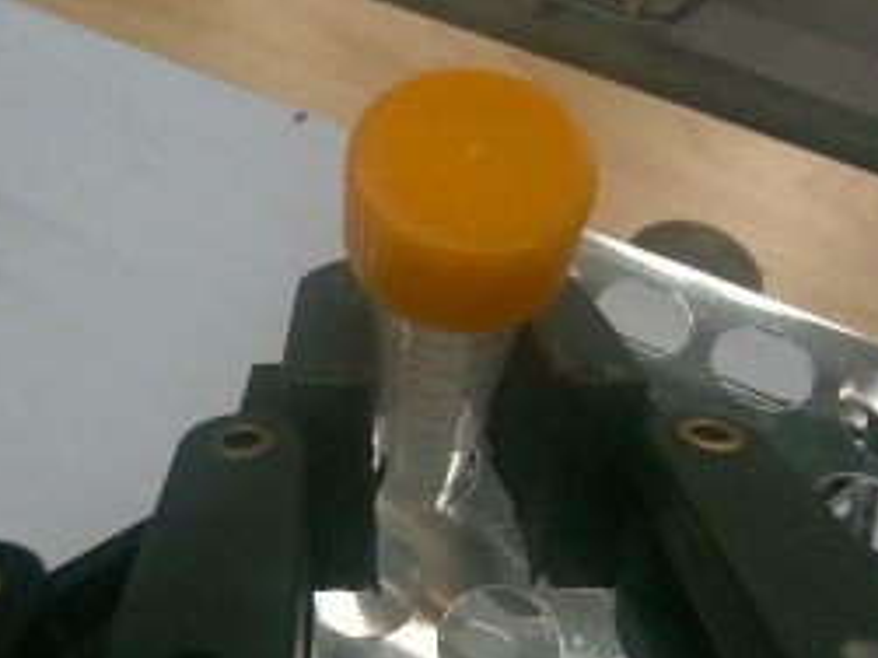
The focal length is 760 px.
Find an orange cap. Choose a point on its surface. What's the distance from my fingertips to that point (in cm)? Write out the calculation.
Where the fingertips would meet: pixel (437, 376), depth ≈ 11.2 cm
Orange cap: pixel (466, 148), depth ≈ 5.7 cm
Forward = object depth - fingertip depth = 5.7 - 11.2 = -5.5 cm
Right of the fingertips ≈ -0.2 cm
Down from the fingertips ≈ -2.0 cm
Total distance = √(forward² + right² + down²) = √((-5.5)² + (-0.2)² + (-2.0)²) = 5.9 cm
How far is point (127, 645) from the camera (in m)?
0.048
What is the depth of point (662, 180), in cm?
29.8
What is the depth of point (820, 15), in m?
1.466
